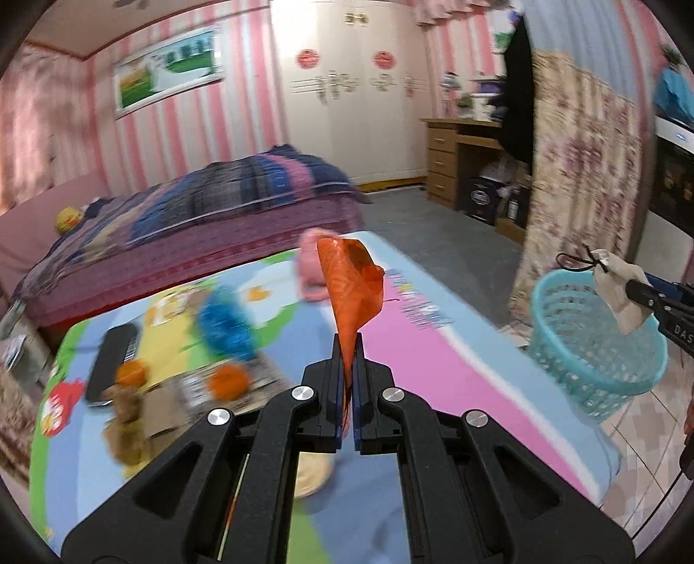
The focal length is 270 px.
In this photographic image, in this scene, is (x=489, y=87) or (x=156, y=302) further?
(x=489, y=87)

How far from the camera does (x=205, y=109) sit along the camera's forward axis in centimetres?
214.5

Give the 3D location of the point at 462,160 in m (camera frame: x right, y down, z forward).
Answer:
(0.865, -0.869, 1.752)

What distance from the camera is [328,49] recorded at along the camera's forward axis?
1787 millimetres

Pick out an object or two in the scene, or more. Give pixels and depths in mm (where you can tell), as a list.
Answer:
- black phone (112,364)
- colourful mat (433,360): 256 mm
- orange plastic wrapper (352,277): 132 mm
- basket (607,347)
- pouch (616,286)

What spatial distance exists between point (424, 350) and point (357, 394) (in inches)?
8.14

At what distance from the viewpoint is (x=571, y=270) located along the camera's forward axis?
1.069ft

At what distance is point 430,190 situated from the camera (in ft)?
7.212

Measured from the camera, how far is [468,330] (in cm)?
28.4

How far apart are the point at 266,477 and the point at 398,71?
2.961 metres

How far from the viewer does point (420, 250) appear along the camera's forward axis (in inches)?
58.90

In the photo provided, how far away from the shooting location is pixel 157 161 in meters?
2.193

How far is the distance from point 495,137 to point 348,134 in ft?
4.456

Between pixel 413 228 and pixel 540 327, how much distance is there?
1581 millimetres

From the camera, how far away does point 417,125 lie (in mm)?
2409

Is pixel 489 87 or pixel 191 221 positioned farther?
pixel 489 87

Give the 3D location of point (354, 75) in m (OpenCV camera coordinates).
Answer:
(0.067, -1.861, 1.987)
